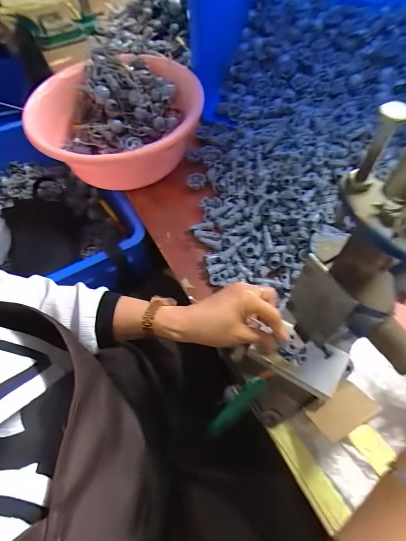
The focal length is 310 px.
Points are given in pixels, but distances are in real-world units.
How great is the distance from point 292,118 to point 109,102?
38.3 centimetres

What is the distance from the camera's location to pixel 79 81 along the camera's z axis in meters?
0.715

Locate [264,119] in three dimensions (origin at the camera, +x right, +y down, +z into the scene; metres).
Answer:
(0.133, -0.324, 0.673)

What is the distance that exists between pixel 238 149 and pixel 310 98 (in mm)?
203

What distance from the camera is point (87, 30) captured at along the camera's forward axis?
4.190ft

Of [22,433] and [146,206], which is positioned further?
[146,206]

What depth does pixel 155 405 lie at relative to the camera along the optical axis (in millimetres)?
492

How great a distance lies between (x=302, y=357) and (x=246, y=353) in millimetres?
69

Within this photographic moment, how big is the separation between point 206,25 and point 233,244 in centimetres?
55.5

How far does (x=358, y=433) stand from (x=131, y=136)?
2.154 ft

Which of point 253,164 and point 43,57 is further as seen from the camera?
point 43,57

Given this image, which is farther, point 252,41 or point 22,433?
point 252,41

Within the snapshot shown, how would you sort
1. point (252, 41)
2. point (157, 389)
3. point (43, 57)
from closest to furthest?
point (157, 389) < point (252, 41) < point (43, 57)

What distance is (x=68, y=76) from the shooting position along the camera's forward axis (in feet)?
2.372

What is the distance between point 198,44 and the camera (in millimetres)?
836

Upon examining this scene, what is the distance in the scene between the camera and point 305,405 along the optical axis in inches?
14.98

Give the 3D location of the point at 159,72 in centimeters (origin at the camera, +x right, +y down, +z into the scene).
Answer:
(-10.0, -45.0, 71.5)

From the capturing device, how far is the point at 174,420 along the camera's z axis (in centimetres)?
48.0

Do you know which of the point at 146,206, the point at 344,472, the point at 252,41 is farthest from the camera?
the point at 252,41

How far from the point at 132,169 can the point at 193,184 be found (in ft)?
0.430

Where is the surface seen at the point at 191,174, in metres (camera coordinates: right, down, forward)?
(-0.022, -0.190, 0.622)

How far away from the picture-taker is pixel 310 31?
813 mm

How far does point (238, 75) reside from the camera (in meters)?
0.799
